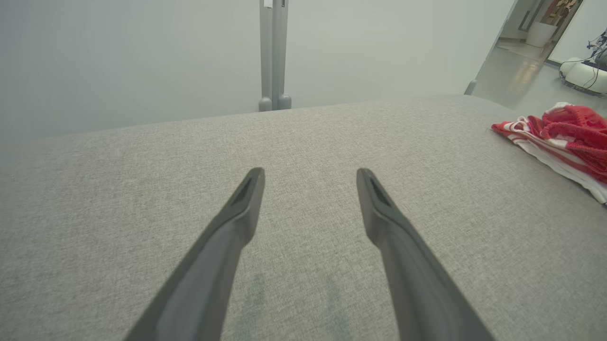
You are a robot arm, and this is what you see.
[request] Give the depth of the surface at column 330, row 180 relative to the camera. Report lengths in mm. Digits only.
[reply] 220
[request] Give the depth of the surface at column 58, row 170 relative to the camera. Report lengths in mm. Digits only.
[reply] 195
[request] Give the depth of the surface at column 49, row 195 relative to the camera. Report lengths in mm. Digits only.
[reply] 174
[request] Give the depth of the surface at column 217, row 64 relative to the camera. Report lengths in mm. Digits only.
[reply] 557
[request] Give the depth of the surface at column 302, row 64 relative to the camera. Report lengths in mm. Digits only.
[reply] 638
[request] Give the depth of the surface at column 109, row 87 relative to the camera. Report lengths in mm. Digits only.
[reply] 484
